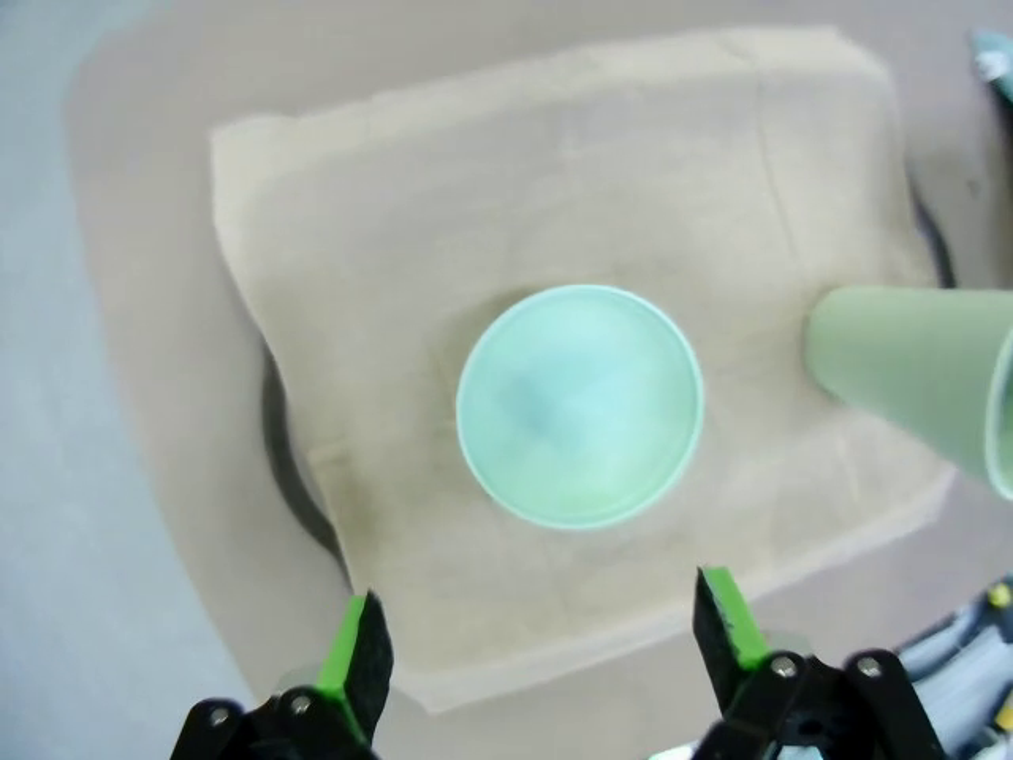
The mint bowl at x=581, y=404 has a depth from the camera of 29.6 centimeters.
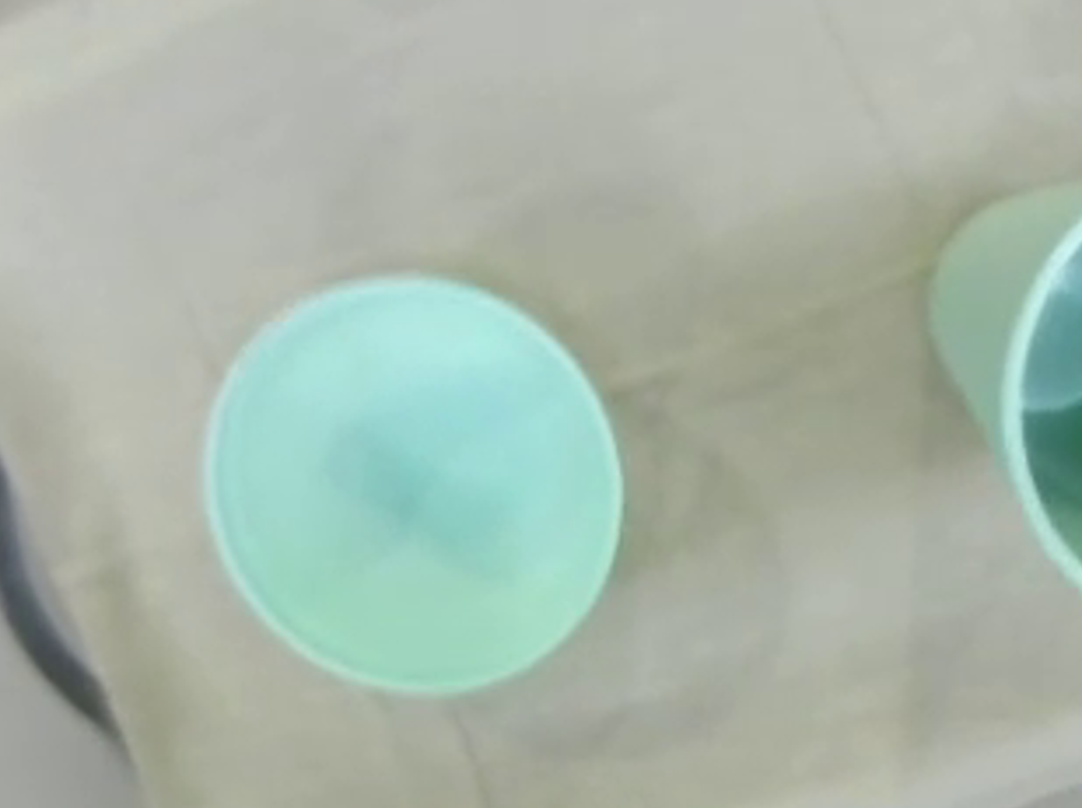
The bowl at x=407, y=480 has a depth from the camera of 37.0 centimeters.
